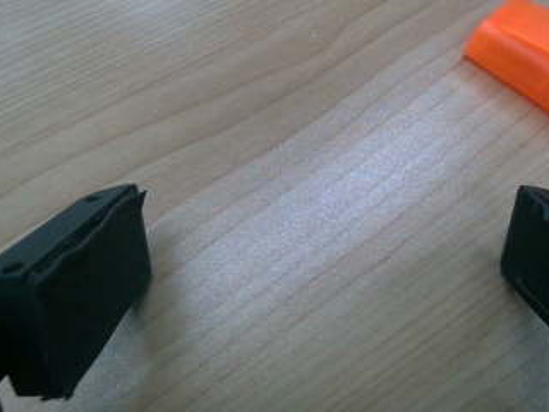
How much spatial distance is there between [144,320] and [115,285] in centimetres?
1.9

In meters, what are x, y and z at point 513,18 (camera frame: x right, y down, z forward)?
(0.073, -0.058, 0.108)

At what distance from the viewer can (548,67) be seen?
4.04 inches

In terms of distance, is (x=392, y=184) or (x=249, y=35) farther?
(x=249, y=35)

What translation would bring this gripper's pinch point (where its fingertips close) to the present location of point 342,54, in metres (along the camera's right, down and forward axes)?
(0.005, -0.053, 0.013)

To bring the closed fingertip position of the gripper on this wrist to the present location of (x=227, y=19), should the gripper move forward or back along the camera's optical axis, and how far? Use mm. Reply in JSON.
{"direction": "forward", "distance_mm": 22}

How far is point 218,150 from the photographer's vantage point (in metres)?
0.111

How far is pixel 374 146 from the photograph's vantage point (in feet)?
0.358

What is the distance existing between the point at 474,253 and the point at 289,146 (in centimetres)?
5.9

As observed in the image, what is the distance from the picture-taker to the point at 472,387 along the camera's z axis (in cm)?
8.3

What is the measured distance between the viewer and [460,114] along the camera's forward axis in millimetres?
112

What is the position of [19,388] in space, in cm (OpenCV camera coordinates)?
(-4.2, 3.0, 6.4)

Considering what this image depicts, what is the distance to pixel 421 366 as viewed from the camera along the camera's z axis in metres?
0.085

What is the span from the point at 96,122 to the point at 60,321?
0.236 feet

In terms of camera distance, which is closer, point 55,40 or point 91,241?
point 91,241

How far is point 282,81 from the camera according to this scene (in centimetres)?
12.0

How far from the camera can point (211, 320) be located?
0.304 feet

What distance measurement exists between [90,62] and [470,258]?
132 mm

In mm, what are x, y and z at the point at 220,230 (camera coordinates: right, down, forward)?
(-14, 7, 102)

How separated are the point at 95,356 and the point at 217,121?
7.1 cm

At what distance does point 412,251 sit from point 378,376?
0.032 meters

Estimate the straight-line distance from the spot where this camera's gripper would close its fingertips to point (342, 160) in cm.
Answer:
1.6

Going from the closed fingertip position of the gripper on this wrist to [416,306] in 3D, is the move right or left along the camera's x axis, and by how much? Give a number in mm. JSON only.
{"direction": "right", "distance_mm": 17}

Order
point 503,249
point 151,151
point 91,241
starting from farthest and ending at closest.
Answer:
point 151,151, point 503,249, point 91,241

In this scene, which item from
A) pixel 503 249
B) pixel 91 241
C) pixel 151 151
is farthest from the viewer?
pixel 151 151

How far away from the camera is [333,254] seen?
9.7cm

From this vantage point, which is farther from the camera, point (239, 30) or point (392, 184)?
point (239, 30)
